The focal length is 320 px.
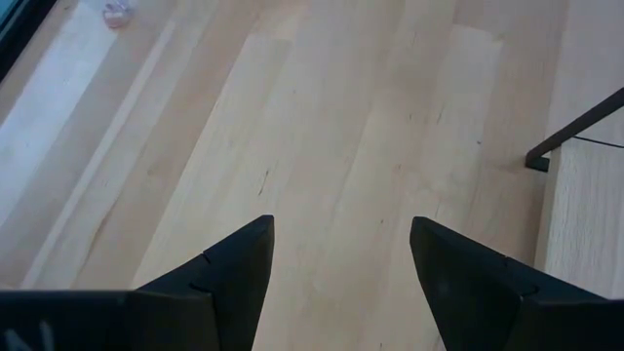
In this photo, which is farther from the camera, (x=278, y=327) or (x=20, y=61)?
(x=20, y=61)

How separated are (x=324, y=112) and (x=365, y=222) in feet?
0.343

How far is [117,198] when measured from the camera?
0.927ft

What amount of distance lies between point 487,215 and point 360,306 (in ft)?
0.395

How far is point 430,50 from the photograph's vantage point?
28.9 centimetres

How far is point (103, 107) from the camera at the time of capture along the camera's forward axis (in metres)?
0.313

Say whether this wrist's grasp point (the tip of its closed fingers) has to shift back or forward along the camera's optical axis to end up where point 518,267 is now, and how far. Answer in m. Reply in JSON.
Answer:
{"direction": "back", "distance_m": 0.041}

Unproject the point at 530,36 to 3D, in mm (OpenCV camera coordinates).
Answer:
(195, -129, 282)

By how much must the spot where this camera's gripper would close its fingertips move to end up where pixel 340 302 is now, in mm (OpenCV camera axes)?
(9, 74, 127)

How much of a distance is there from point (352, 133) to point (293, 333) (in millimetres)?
168

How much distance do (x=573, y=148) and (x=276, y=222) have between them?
216 mm

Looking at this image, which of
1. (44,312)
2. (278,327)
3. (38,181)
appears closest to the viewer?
(44,312)

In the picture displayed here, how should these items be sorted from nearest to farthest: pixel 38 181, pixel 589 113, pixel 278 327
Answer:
pixel 589 113 < pixel 278 327 < pixel 38 181

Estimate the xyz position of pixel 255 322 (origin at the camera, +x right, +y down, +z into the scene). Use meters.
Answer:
(-0.016, 0.038, 0.084)

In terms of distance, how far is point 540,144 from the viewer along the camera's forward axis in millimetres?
228

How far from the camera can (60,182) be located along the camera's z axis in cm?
29.4

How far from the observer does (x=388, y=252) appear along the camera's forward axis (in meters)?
0.243

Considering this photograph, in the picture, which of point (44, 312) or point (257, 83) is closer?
point (44, 312)

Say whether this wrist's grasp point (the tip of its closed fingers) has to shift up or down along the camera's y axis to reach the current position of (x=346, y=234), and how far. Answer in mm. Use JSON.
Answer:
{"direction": "down", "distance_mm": 25}

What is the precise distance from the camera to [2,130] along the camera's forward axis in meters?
0.319

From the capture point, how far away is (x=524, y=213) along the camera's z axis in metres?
0.240

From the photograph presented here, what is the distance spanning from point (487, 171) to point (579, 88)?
0.360 feet

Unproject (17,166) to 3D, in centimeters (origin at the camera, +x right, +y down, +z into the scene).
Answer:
(-29.0, -1.2, 30.4)

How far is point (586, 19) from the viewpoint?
0.920 feet

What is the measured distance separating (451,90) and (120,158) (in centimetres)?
30.9

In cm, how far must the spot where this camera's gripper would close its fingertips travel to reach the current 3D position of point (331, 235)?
14.5

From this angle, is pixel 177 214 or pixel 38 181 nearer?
pixel 177 214
